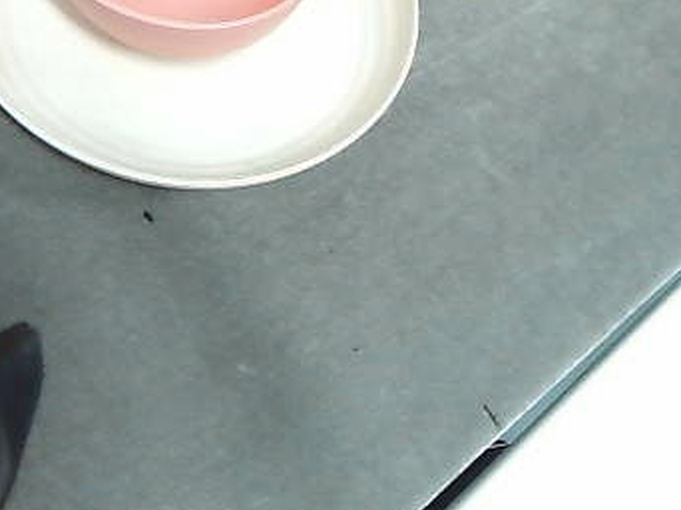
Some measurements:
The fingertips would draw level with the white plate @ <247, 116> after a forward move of 26.6 cm.
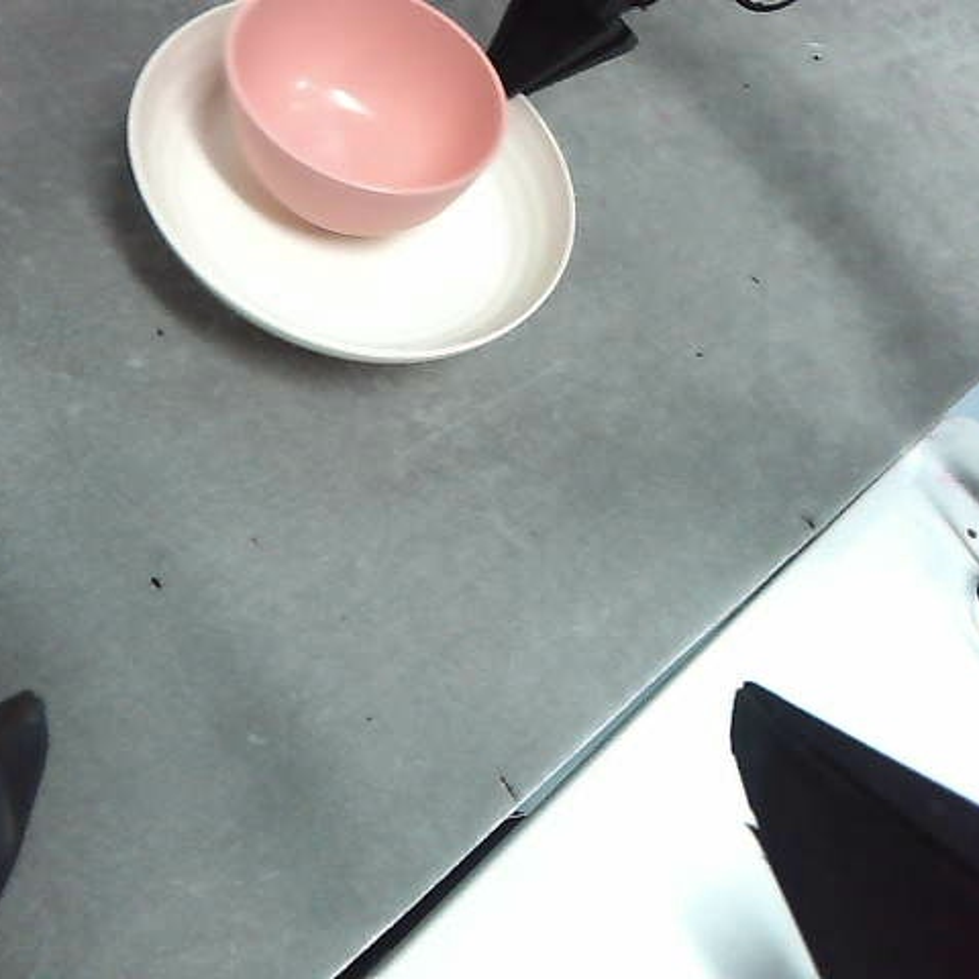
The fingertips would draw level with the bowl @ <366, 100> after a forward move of 40.4 cm.
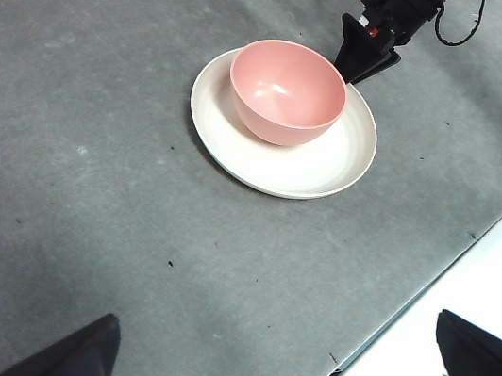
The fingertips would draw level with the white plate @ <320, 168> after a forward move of 33.6 cm.
